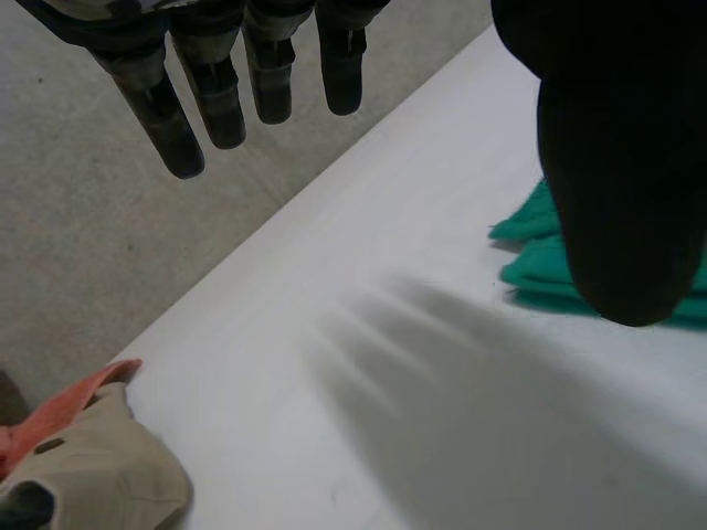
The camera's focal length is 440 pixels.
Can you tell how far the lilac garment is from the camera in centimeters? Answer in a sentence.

I can't answer that: there isn't a lilac garment in the photo.

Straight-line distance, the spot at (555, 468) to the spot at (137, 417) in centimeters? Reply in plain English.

Straight-line distance, the spot at (555, 468) to the spot at (137, 417): 36.8 cm.

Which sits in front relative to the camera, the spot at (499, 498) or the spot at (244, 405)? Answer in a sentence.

Checking the spot at (499, 498) against the spot at (244, 405), the one with less depth is the spot at (499, 498).

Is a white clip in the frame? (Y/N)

N.

